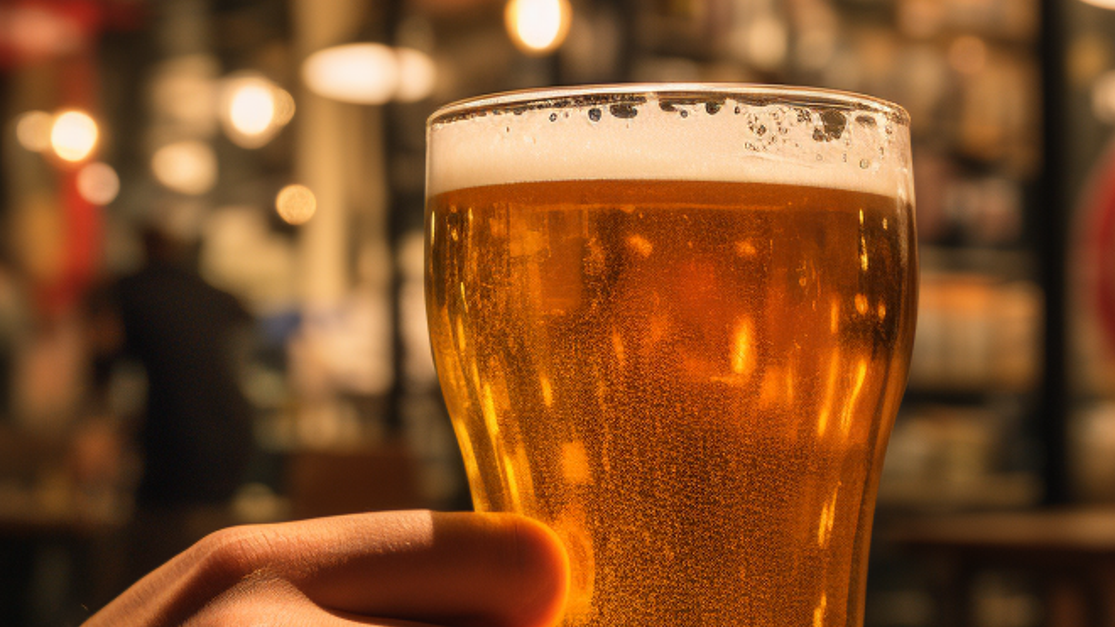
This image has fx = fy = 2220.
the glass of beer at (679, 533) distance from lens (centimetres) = 35.6
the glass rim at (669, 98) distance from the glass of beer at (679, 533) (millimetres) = 69
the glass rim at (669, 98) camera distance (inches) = 13.9
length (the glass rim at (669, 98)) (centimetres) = 7.6
